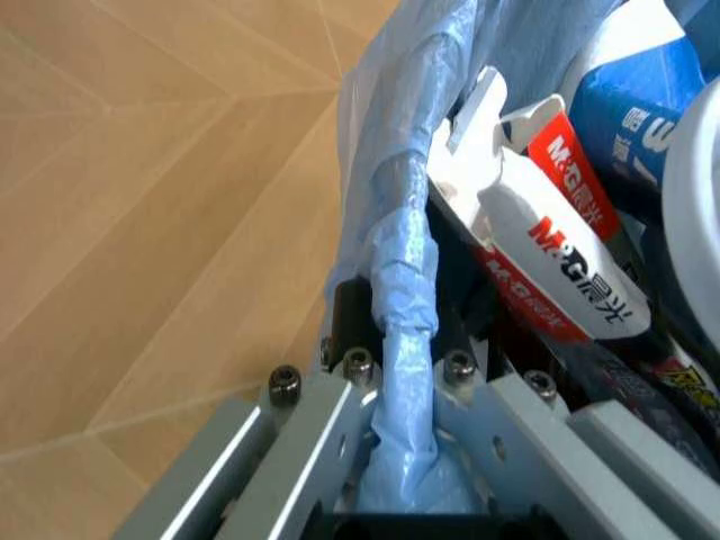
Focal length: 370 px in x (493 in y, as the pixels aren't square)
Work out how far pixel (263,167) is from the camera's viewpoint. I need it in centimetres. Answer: Estimated at 60.2 cm.
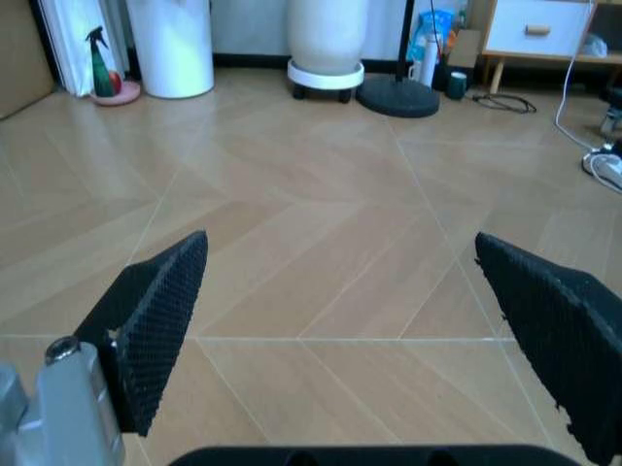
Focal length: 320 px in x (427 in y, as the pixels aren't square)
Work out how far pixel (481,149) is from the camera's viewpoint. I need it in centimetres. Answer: Estimated at 126.4 cm.
